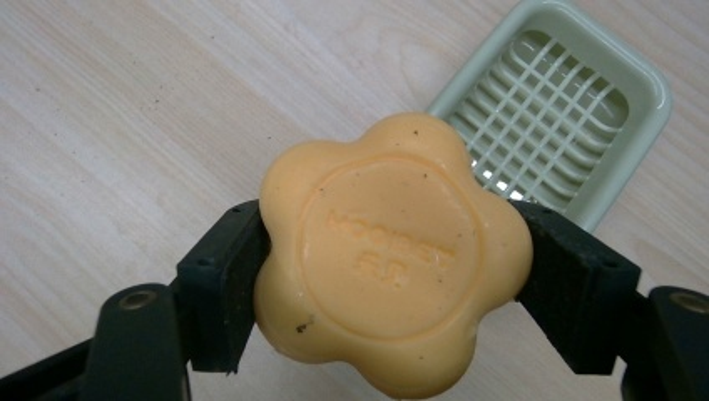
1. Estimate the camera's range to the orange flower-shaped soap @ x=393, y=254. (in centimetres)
From where the picture was taken, the orange flower-shaped soap @ x=393, y=254 is about 7.3 cm away.
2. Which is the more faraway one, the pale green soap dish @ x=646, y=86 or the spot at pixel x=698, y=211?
Between the spot at pixel x=698, y=211 and the pale green soap dish @ x=646, y=86, the one that lies farther from the camera is the spot at pixel x=698, y=211.
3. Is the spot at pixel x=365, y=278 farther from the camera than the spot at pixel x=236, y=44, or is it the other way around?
As for the spot at pixel x=365, y=278 and the spot at pixel x=236, y=44, the farther away is the spot at pixel x=236, y=44.
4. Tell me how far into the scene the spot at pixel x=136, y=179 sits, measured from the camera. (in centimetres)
From where the picture was taken, the spot at pixel x=136, y=179 is about 17.3 cm away.
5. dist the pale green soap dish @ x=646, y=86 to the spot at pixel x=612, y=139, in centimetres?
Taking depth into account, the pale green soap dish @ x=646, y=86 and the spot at pixel x=612, y=139 are 2.6 cm apart.
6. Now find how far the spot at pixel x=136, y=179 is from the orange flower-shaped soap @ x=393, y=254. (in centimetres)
The distance of the orange flower-shaped soap @ x=393, y=254 from the spot at pixel x=136, y=179 is about 15.1 cm.
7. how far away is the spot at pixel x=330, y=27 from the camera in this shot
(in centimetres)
The estimated depth of the spot at pixel x=330, y=27 from the camera is 18.9 cm.
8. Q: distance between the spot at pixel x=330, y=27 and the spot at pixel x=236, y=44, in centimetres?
The 3D distance between the spot at pixel x=330, y=27 and the spot at pixel x=236, y=44 comes to 4.9 cm.
